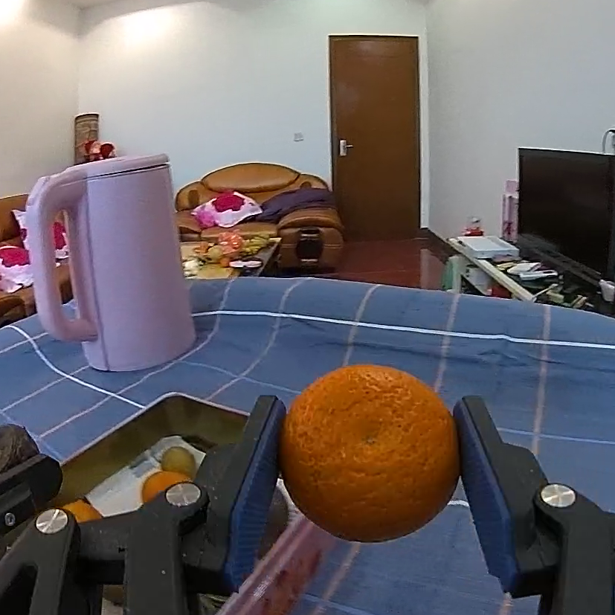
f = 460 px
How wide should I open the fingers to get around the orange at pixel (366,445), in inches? 1.7 in
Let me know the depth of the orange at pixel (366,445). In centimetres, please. 9.7 cm
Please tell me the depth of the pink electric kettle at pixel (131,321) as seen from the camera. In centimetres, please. 41.8 cm
